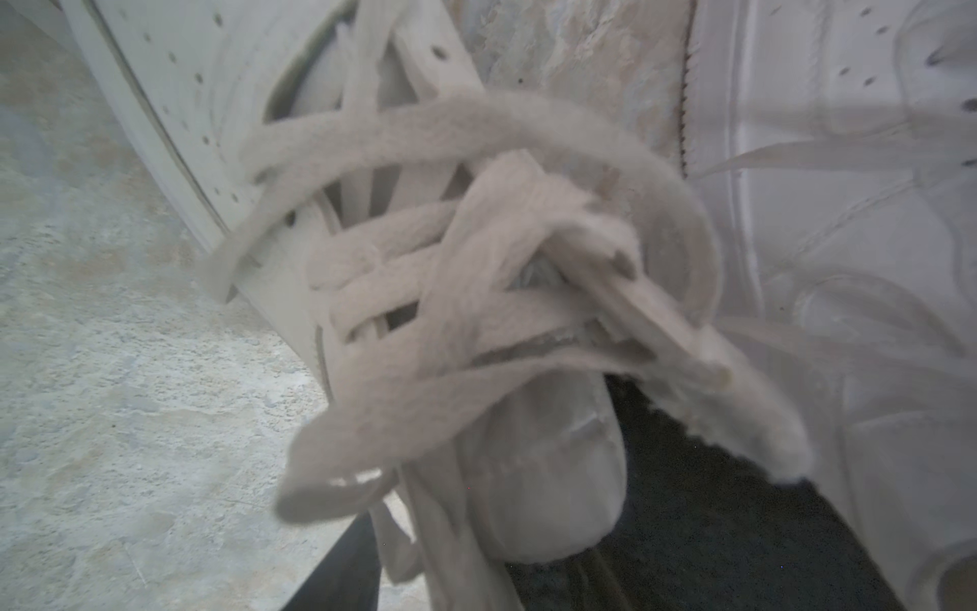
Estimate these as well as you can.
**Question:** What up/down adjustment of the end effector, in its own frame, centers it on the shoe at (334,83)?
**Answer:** up by 9.7 cm

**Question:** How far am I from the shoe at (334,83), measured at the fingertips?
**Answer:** about 10.3 cm

